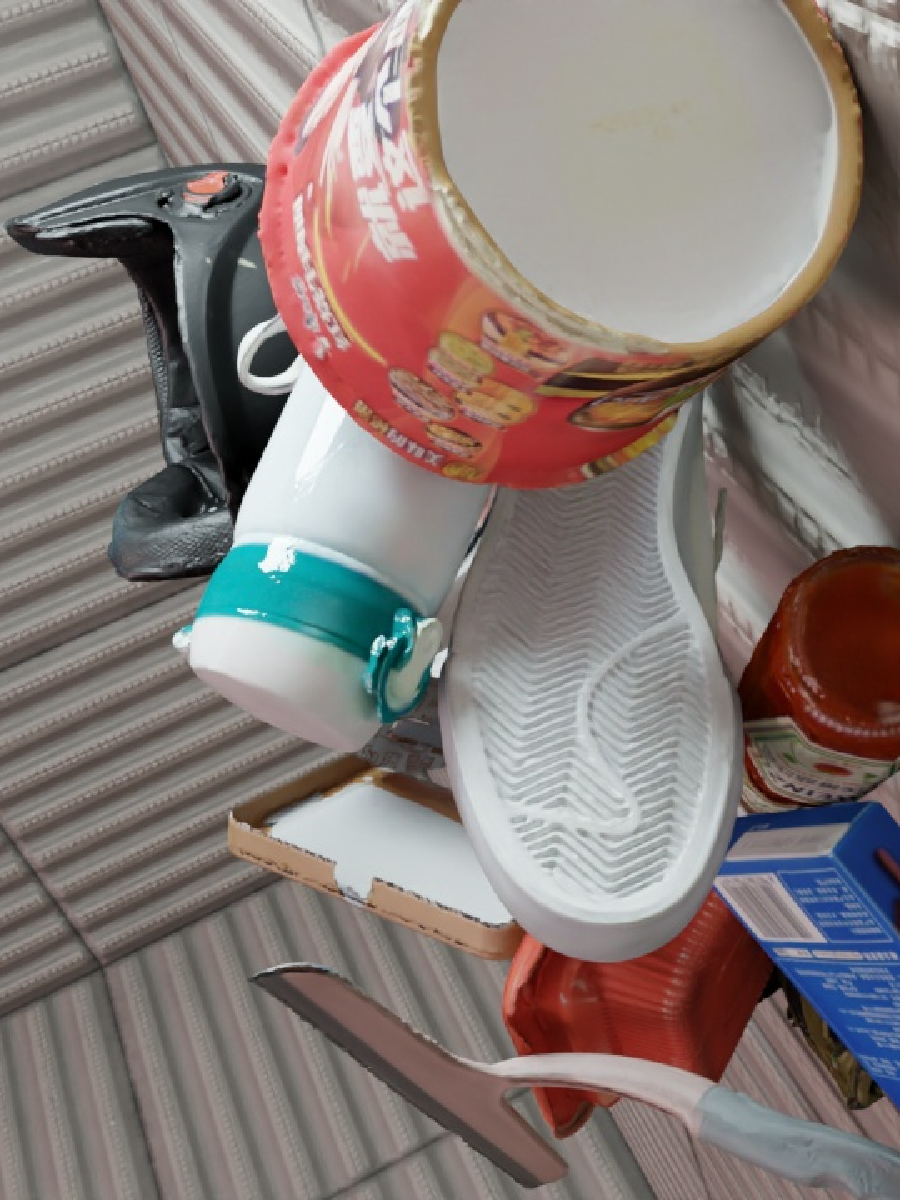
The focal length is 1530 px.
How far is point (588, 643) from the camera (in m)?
0.451
